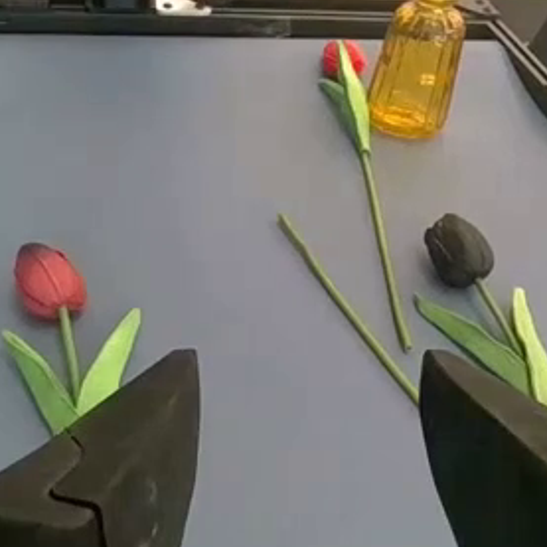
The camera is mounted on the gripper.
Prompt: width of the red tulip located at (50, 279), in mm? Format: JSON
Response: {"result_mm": 32}

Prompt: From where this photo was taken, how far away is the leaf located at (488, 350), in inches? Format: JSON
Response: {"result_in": 13.9}

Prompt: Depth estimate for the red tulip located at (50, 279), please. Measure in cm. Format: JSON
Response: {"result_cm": 33.9}

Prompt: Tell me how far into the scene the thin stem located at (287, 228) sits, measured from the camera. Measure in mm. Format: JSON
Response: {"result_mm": 422}

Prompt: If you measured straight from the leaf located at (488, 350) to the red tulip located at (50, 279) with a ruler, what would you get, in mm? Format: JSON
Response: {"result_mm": 241}

